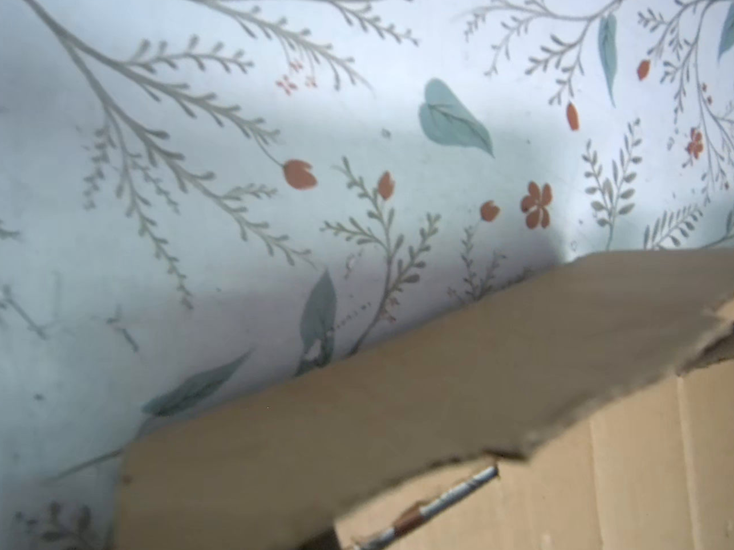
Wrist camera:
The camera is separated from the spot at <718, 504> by 8.7 inches.
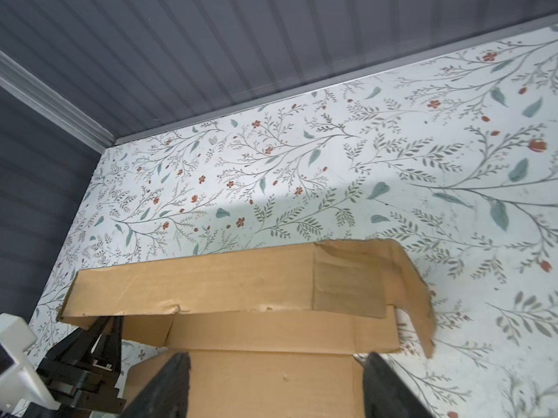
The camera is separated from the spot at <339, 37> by 17.9 inches.
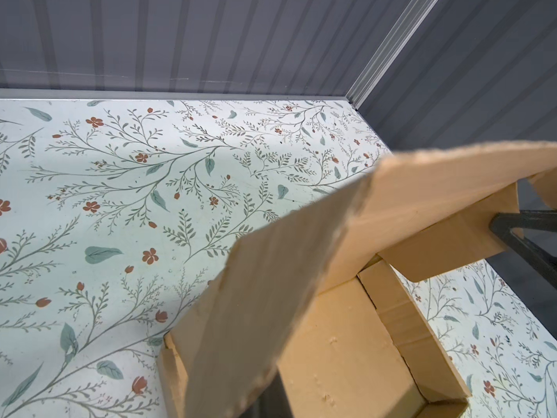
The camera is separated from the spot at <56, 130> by 11.6 inches.
